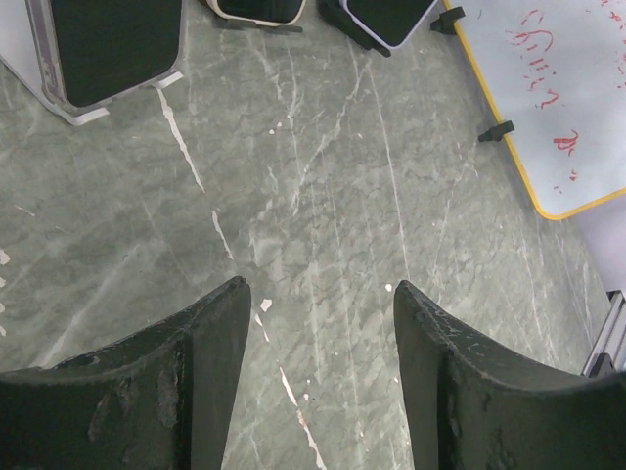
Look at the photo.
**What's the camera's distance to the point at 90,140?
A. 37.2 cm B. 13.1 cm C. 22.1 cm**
C.

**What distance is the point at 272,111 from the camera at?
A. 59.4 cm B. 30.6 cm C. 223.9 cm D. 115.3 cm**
B.

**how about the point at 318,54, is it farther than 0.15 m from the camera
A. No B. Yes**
B.

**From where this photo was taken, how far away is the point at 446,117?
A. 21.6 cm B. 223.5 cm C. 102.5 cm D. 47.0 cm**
D.

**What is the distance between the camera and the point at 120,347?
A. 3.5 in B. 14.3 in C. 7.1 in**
A.

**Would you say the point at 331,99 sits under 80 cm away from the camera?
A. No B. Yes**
B.

